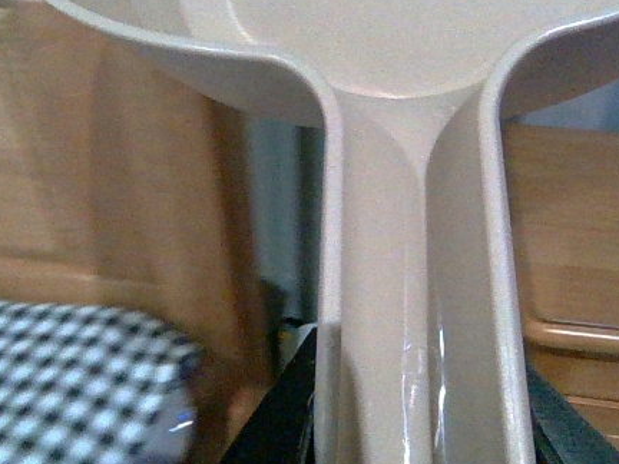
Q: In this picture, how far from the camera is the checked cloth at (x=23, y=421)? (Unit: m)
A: 0.394
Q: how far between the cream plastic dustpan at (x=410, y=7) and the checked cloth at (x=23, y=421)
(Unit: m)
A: 0.368
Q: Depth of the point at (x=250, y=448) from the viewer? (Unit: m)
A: 0.072
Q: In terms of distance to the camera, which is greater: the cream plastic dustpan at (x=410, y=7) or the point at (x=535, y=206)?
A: point at (x=535, y=206)
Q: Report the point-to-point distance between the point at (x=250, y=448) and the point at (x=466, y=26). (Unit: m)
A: 0.141
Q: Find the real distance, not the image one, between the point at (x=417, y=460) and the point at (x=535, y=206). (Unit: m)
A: 0.580
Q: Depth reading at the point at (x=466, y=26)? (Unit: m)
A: 0.168
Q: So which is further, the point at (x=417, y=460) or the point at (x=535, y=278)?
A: point at (x=535, y=278)
